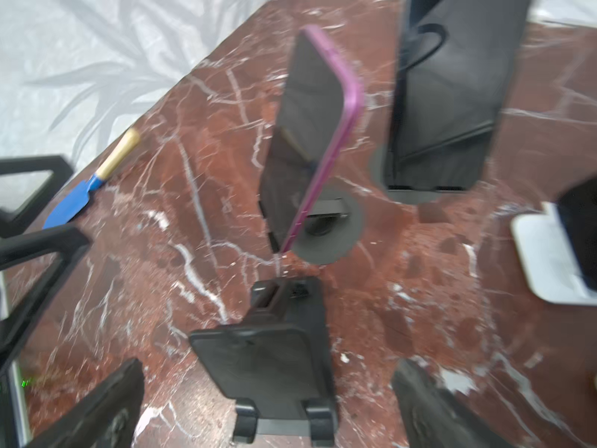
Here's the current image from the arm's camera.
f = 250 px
[request] From the tips of the fingers, how far is it to the empty black stand at pixel 277,356? Reply in plain English.
[reply] The empty black stand at pixel 277,356 is 0.04 metres away.
[request] How far the fingers are from the purple-cased phone at pixel 311,127? Reply in plain English.
[reply] Around 0.12 metres, I'd say.
[request] Please estimate the fingertips' distance from the round grey stand at pixel 331,235. Reply in plain English.
[reply] roughly 0.18 metres
